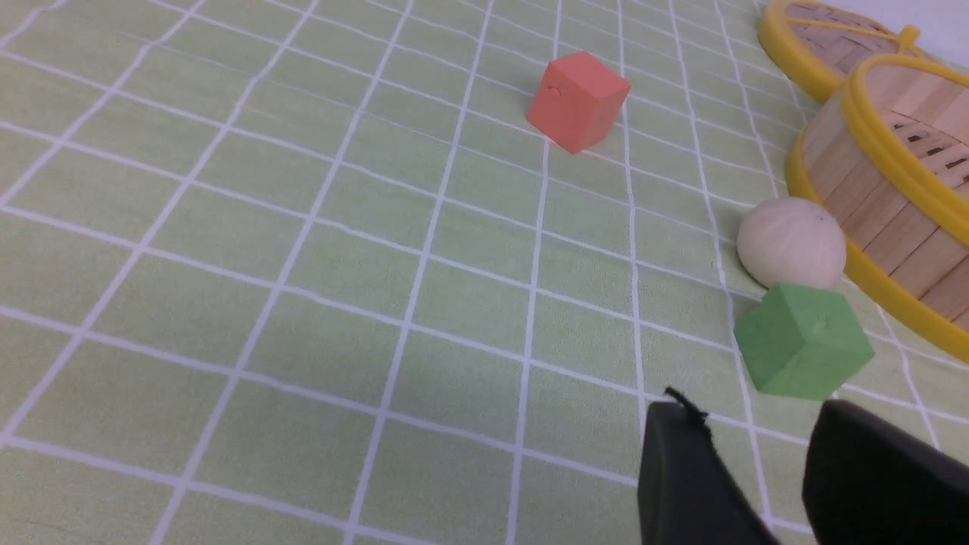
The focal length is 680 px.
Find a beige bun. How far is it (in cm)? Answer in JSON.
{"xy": [791, 242], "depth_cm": 32.0}
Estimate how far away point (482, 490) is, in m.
0.22
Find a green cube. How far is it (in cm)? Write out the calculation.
Location: (802, 341)
Endpoints: (752, 383), (847, 301)
Size in the image = √((847 − 752)² + (383 − 301)²) = 125 px
Physical size ≈ 5.3 cm
Depth = focal length × physical size ÷ size in the image = 680 × 5.3 ÷ 125 = 28.8 cm
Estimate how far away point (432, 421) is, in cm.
23.0
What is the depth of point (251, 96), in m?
0.31
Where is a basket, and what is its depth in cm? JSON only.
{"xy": [885, 219], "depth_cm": 35.3}
